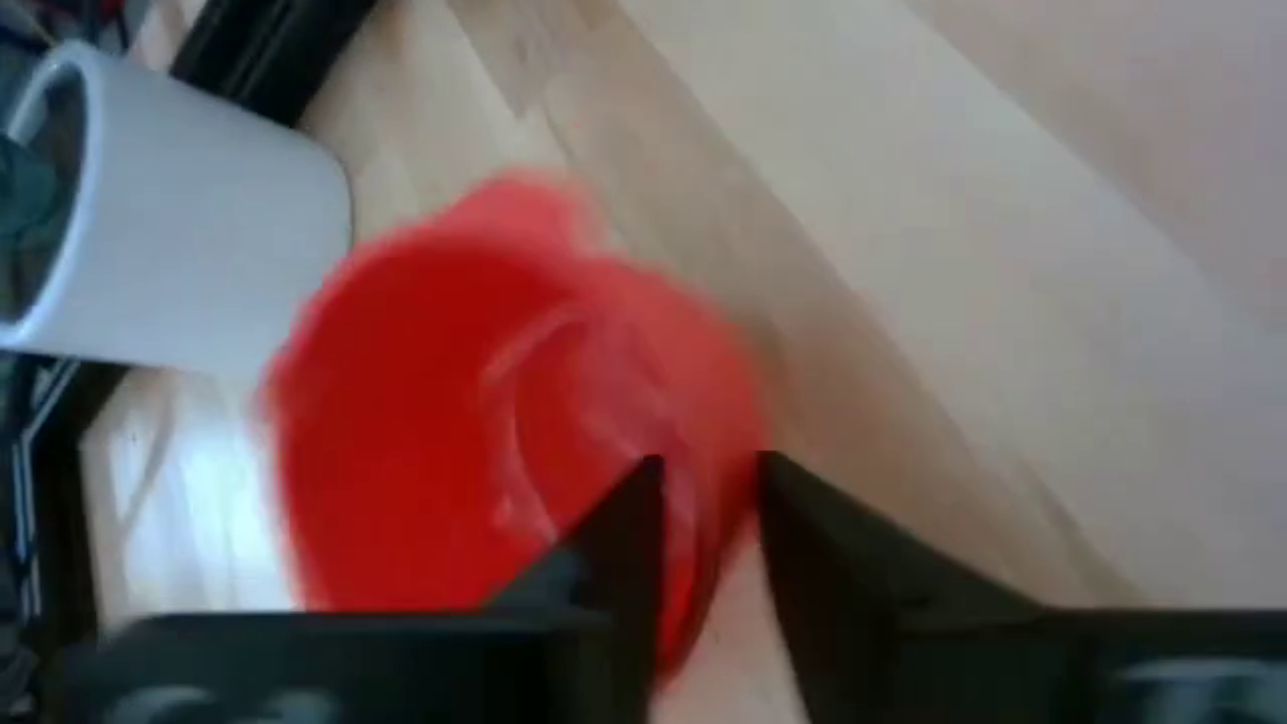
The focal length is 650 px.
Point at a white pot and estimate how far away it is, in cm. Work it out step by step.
Position in the image: (208, 232)
Endpoints: (158, 364), (190, 90)
Span in pixels = sqrt((190 - 158)**2 + (364 - 90)**2) = 276 px
True span ~ 8.7 cm
Distance = focal length * true span / span in pixels = 650 * 8.7 / 276 = 20.5 cm
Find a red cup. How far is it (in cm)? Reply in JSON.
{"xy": [497, 363], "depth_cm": 14.1}
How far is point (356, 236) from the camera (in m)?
0.23
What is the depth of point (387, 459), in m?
0.13
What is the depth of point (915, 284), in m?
0.12
